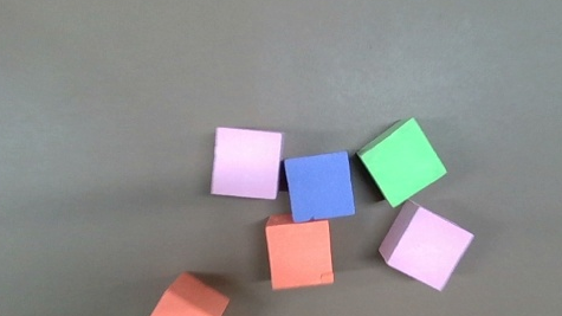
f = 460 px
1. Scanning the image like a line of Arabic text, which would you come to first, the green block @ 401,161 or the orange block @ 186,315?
The green block.
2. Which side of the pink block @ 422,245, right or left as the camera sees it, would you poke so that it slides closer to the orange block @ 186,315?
Right.
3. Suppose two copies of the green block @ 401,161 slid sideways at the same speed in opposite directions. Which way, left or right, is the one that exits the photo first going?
Right.
